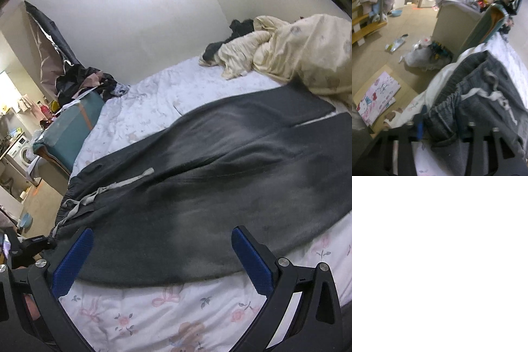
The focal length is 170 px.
the bed at [158, 97] range from camera (m): 0.801
camera-to-pants at [223, 173] distance (m): 0.313
depth reading for the spot at pixel [152, 71] (m): 1.392
